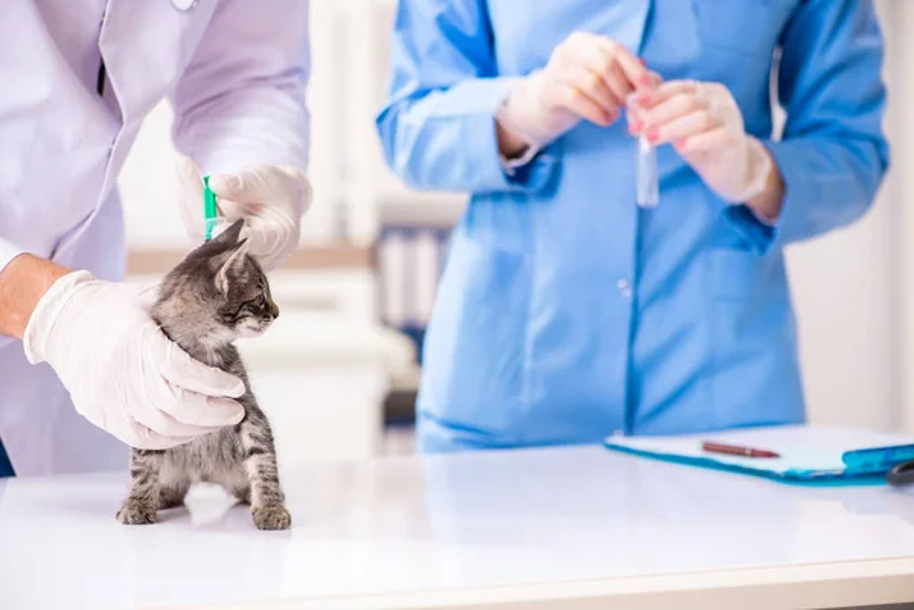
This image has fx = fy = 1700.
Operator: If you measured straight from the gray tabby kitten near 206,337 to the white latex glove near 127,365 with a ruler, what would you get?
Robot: 0.06 meters
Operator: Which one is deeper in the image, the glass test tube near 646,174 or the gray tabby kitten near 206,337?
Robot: The glass test tube
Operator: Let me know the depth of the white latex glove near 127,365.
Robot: 1.28 meters
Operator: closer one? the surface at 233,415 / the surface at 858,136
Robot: The surface at 233,415
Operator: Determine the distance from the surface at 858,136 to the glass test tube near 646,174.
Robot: 0.26 meters
